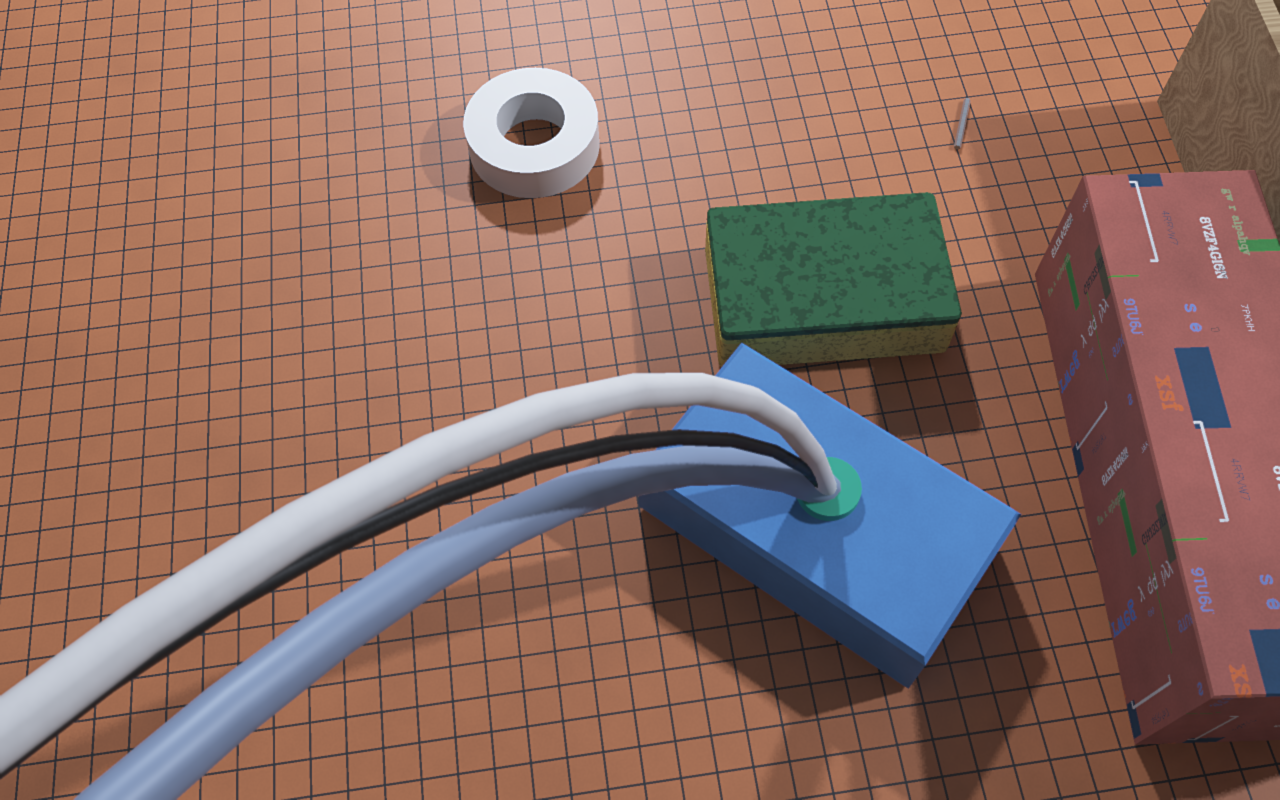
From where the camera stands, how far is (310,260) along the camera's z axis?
1.808ft

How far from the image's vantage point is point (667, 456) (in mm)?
386

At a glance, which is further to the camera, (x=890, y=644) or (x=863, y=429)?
(x=863, y=429)

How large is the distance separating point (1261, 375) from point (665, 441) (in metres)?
0.25

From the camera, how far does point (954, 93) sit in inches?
23.20

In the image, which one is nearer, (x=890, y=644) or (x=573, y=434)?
(x=890, y=644)

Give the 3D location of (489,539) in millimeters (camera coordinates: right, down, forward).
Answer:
(-40, 37, 319)

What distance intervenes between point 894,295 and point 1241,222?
0.437 feet

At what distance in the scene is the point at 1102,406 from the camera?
465 millimetres

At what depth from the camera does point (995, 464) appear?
498 mm

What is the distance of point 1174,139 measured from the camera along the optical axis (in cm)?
57.1

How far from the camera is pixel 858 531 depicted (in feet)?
1.47

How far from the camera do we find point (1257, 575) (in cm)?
40.0

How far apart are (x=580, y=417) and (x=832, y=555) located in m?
0.22

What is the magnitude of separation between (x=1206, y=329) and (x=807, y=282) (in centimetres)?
15.2

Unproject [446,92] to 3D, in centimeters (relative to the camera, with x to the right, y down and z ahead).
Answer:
(-9.5, -15.1, 59.6)

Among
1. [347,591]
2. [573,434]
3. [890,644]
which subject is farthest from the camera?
[573,434]

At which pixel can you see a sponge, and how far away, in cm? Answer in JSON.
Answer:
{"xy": [831, 279], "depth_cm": 50.5}
